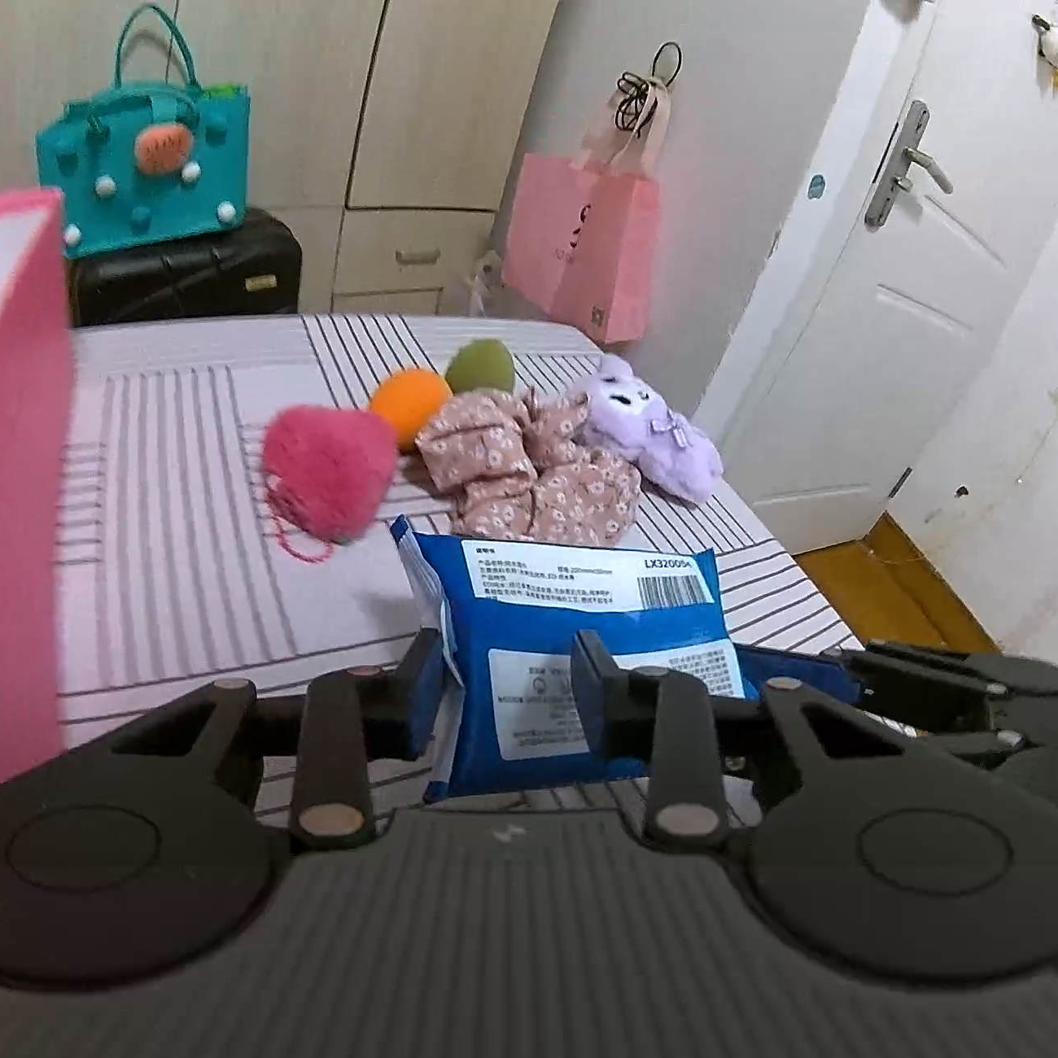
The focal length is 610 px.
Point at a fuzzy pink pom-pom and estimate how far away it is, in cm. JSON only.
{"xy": [328, 461], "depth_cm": 23.1}
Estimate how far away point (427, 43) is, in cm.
81.3
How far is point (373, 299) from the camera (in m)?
1.155
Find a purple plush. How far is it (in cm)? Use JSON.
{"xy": [631, 420], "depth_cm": 31.2}
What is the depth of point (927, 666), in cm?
16.4
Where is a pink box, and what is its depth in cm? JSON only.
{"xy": [2, 483], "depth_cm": 12.8}
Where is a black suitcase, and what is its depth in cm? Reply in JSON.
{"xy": [247, 269], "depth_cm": 74.6}
